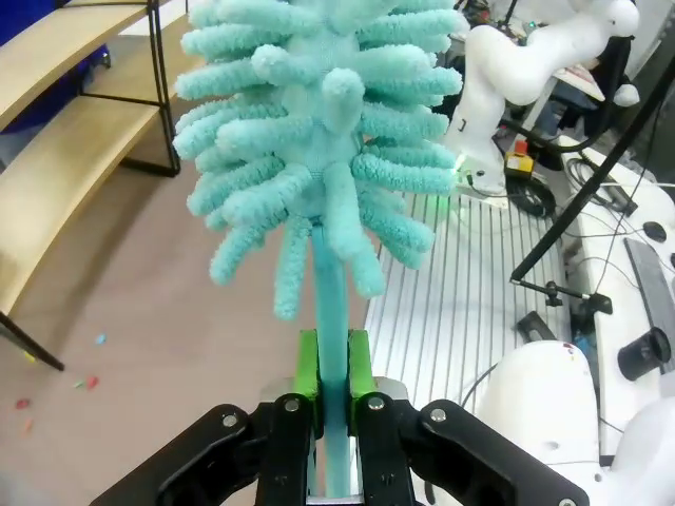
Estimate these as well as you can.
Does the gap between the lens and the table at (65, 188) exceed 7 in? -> yes
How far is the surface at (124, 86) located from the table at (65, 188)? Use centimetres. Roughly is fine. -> 25
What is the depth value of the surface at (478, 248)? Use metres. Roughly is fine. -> 0.88
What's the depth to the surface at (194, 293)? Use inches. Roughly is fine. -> 22
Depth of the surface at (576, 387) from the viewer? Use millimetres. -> 278
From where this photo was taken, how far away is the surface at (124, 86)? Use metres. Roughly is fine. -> 0.56
